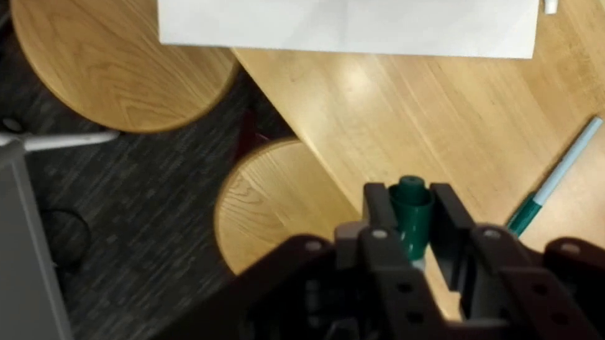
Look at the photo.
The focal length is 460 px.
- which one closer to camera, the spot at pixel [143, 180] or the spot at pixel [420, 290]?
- the spot at pixel [420, 290]
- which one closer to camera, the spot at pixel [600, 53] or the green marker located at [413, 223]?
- the green marker located at [413, 223]
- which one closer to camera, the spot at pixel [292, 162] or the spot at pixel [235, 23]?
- the spot at pixel [235, 23]
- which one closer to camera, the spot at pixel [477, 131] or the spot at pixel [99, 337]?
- the spot at pixel [477, 131]
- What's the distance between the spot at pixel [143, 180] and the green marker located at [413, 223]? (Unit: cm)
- 149 centimeters
